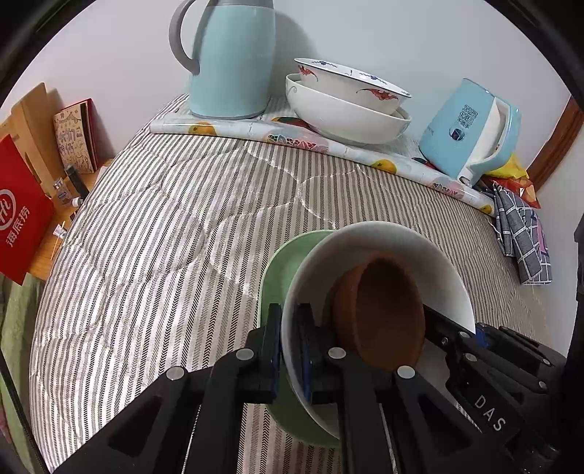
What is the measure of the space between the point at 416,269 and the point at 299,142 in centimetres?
20.6

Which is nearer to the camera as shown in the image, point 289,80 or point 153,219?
point 153,219

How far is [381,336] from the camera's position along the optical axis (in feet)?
0.382

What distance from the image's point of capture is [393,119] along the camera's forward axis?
0.705ft

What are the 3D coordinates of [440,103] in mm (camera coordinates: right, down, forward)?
(324, -322, 312)

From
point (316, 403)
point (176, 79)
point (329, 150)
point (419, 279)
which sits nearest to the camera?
point (316, 403)

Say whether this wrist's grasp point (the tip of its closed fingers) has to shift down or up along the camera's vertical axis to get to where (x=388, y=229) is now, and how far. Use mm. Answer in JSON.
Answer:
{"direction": "up", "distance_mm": 49}

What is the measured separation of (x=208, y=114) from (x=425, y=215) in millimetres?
335

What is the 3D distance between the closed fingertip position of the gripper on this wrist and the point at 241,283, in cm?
5.5

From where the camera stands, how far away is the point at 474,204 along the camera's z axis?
29.1cm

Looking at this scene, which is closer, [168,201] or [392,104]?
[168,201]

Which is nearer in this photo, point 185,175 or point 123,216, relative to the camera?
point 123,216

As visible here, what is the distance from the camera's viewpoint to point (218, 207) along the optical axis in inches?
7.95

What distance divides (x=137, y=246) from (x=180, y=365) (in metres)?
0.108

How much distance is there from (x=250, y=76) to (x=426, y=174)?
286 millimetres

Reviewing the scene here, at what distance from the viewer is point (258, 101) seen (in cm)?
28.1

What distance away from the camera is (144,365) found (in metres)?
0.123

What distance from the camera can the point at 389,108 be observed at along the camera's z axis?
0.744ft

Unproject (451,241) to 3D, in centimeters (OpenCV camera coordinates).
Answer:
(22.0, -1.8, 24.4)

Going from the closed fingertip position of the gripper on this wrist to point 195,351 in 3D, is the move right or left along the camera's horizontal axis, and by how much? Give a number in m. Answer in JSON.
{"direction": "left", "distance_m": 0.065}

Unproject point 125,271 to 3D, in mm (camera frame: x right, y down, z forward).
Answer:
(-138, 15, 153)

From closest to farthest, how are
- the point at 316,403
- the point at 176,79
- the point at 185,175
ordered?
the point at 316,403
the point at 185,175
the point at 176,79

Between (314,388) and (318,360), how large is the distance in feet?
0.039

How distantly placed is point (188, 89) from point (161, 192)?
0.305m

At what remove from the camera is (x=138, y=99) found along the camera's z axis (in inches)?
12.79

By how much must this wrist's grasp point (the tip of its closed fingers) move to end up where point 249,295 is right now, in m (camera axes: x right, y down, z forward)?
(-0.029, -0.003, 0.036)

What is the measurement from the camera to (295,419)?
0.090 m
